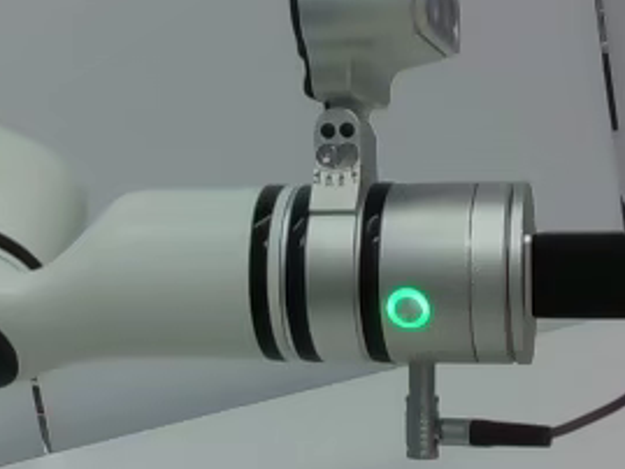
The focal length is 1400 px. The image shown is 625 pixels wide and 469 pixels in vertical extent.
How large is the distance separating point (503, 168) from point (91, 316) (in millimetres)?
498

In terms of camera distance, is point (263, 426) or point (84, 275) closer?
point (84, 275)

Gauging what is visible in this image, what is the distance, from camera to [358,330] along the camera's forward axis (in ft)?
1.47

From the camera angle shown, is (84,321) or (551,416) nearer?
(84,321)

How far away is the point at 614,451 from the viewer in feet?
2.32

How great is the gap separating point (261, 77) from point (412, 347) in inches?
17.27

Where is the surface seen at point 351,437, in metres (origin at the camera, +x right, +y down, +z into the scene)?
(0.022, 0.113, 0.785)

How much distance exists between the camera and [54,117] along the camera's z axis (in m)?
0.83

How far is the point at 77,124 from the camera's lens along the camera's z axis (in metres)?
0.84

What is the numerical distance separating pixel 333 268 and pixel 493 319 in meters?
0.05

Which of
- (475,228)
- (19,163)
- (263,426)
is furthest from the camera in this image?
(263,426)

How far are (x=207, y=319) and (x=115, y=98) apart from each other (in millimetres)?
410

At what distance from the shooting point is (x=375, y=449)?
2.488 feet

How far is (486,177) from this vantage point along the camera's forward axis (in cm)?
91.4

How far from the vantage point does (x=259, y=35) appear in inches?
33.77

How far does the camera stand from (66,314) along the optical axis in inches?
18.36

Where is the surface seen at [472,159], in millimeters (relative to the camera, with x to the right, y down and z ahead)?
(103, -49, 909)

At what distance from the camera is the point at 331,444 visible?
77.7 cm

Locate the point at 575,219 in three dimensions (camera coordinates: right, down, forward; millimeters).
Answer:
(172, -10, 935)

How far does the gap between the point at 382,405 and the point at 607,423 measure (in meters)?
0.14

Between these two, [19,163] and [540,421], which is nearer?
[19,163]

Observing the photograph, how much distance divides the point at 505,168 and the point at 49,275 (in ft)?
1.63

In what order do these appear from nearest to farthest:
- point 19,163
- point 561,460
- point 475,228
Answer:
point 475,228 < point 19,163 < point 561,460
